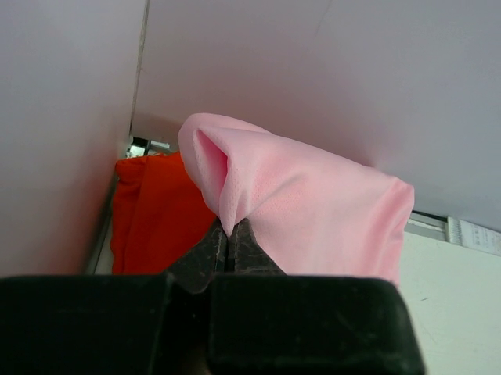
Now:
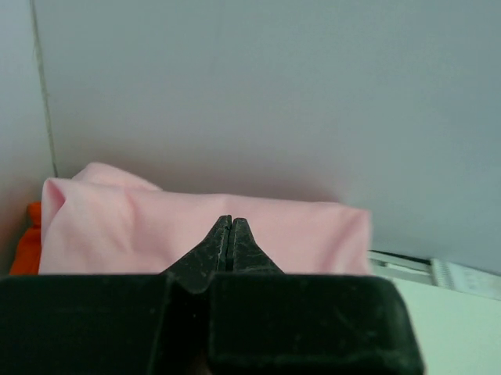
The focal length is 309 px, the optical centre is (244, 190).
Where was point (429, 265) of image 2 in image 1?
[445, 222]
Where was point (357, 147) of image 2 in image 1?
[412, 128]
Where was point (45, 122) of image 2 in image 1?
[133, 90]
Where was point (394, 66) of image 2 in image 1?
[473, 68]
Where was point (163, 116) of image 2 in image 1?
[244, 92]
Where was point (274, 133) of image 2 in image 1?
[341, 112]
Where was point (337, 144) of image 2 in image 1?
[396, 125]
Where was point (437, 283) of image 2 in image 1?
[448, 239]
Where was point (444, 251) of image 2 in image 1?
[461, 212]
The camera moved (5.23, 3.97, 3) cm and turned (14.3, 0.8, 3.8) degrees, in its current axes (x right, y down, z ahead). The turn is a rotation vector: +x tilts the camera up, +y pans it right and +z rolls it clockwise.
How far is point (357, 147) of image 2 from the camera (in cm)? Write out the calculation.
Same point in image 1: (412, 128)
Lens distortion: small
Corrected for the turn = (412, 128) rotated by (-14.3, -0.8, -3.8) degrees = (401, 196)
Shift in y = 196 - 147 = 49 px
Pixels from centre = 196 - 190 = 6 px
Depth = (focal length × move down - pixels from centre × move ahead) / shift = (309 × 3.97 - 6 × 3) / 49 = (1226.73 - 18) / 49 = 1208.73 / 49 = 24.7 cm
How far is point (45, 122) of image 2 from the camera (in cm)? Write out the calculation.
Same point in image 1: (133, 90)
Lens distortion: small
Corrected for the turn = (133, 90) rotated by (-14.3, -0.8, -3.8) degrees = (129, 177)
Shift in x = 129 - 45 = 84 px
Pixels from centre = 129 - 244 = -115 px
Depth = (focal length × move right - pixels from centre × move ahead) / shift = (309 × 5.23 - (-115) × 3) / 84 = (1616.07 - (-345)) / 84 = 1961.07 / 84 = 23.3 cm
